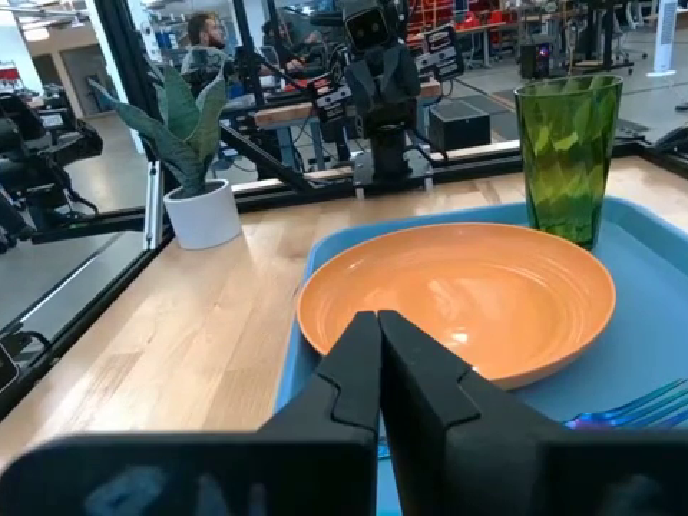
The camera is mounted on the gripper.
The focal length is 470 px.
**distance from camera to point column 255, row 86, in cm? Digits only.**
239.7

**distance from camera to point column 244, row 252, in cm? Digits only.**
62.5

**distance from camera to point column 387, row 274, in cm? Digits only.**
47.1

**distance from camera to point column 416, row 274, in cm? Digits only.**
46.8

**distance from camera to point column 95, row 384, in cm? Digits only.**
40.5

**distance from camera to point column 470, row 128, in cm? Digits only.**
271.9

